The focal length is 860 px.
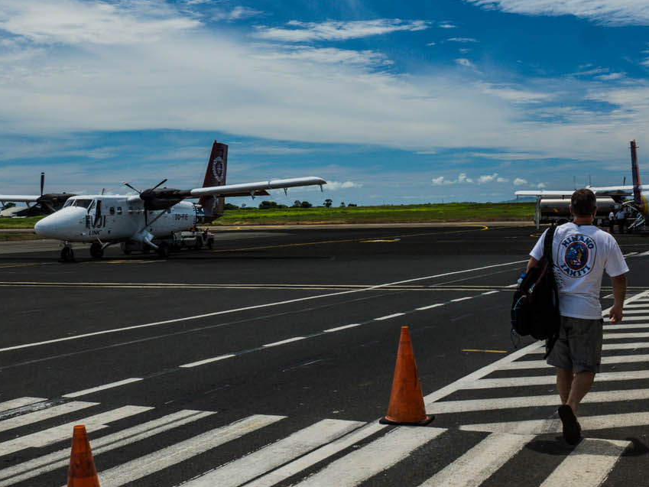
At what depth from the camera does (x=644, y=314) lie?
601 inches

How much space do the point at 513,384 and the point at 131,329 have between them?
23.2 feet

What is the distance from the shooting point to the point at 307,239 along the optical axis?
2272 inches

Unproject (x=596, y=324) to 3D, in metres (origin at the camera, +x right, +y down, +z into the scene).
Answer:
(2.15, 0.64, 7.00)

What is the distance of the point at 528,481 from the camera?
5.99 meters

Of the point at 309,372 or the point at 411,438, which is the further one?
the point at 309,372

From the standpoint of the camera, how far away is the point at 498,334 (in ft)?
42.8

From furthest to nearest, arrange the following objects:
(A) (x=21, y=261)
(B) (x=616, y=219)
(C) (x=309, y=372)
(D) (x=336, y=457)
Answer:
(B) (x=616, y=219) > (A) (x=21, y=261) > (C) (x=309, y=372) > (D) (x=336, y=457)

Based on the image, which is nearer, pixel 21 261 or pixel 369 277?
pixel 369 277

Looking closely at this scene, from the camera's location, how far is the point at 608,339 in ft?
41.0

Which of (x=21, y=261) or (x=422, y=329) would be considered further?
(x=21, y=261)

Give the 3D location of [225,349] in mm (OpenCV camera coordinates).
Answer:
(-1370, 1462, 11725)

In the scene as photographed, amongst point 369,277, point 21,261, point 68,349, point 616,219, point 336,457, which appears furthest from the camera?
point 616,219

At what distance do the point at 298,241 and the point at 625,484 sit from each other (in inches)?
1960

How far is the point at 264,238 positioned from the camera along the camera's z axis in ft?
204

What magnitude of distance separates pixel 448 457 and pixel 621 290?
2.11 meters

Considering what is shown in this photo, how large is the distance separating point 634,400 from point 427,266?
20.3 meters

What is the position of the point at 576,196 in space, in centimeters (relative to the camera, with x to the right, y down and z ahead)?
(210, -39, 737)

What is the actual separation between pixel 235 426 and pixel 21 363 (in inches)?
183

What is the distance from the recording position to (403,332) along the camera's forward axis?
7.65m

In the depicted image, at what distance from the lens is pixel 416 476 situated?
6.07 metres

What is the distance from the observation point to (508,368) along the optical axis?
1029 centimetres

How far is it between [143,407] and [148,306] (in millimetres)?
9767
